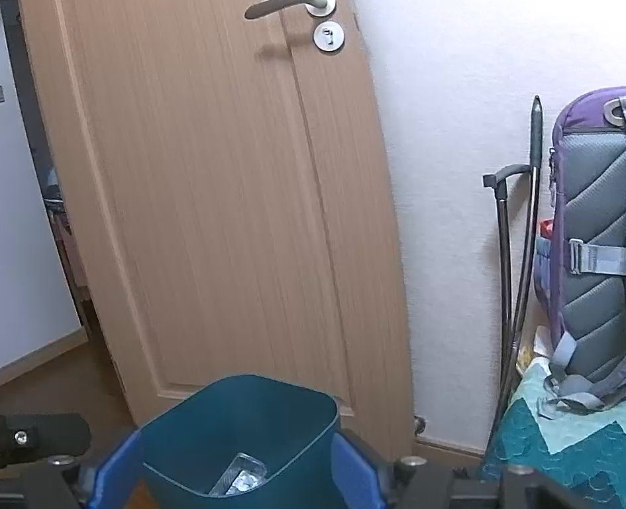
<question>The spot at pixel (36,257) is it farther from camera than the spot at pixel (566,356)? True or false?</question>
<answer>true</answer>
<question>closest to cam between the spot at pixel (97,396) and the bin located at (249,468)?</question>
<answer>the bin located at (249,468)</answer>
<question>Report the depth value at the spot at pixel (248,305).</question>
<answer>approx. 1.000 m</answer>
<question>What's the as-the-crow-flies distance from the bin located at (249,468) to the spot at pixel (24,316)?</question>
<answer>approx. 1.816 m</answer>
